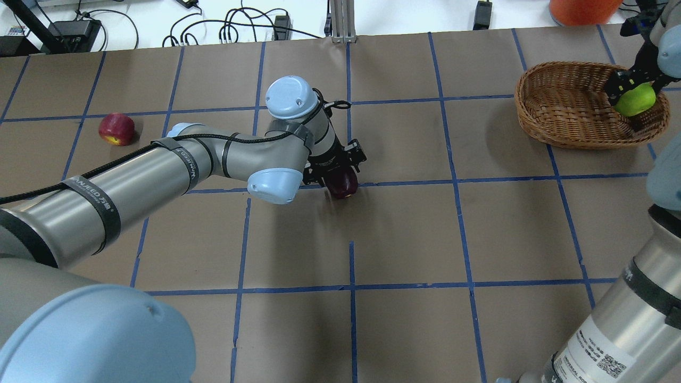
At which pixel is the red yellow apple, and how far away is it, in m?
(116, 129), 0.910 m
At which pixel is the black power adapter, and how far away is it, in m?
(280, 34), 1.169 m
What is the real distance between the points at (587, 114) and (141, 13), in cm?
141.8
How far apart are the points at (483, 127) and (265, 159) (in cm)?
61.2
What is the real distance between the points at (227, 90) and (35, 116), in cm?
54.0
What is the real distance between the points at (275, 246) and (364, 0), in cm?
89.3
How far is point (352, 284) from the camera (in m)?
0.791
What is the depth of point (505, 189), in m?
0.861
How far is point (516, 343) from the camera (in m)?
0.724
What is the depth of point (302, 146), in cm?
57.6
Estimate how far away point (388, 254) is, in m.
0.809
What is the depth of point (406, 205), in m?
0.857
